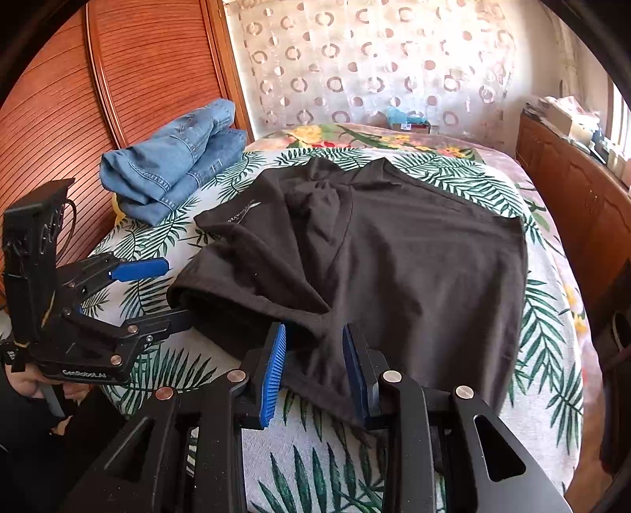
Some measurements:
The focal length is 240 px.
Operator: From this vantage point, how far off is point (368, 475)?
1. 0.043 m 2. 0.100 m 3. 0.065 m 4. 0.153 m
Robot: 2
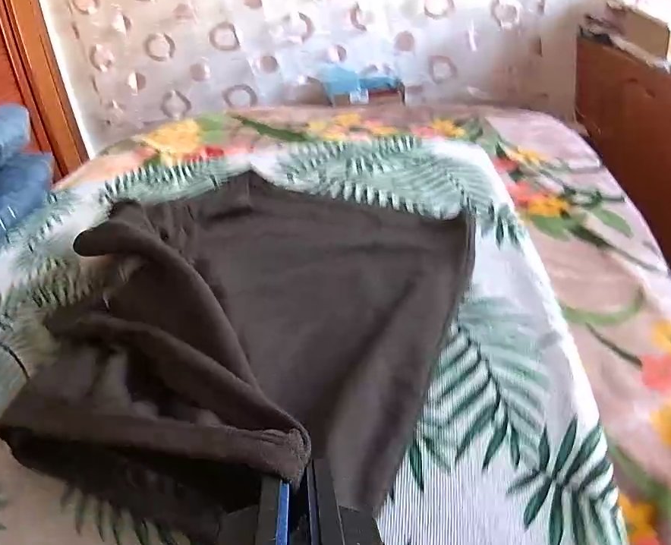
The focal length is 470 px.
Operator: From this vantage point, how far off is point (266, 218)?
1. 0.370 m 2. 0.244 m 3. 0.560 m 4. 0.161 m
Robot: 1
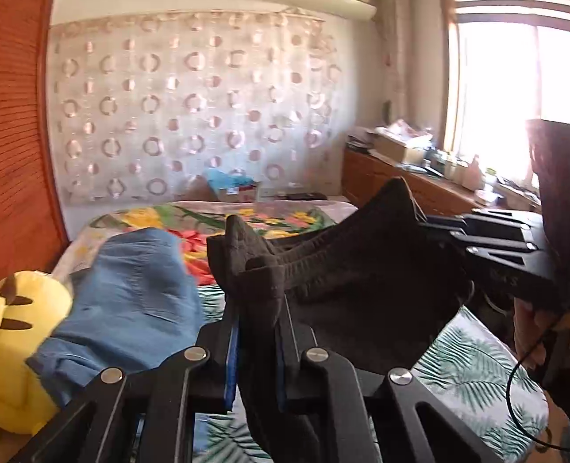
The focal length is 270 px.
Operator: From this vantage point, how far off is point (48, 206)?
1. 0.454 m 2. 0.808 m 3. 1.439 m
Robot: 2
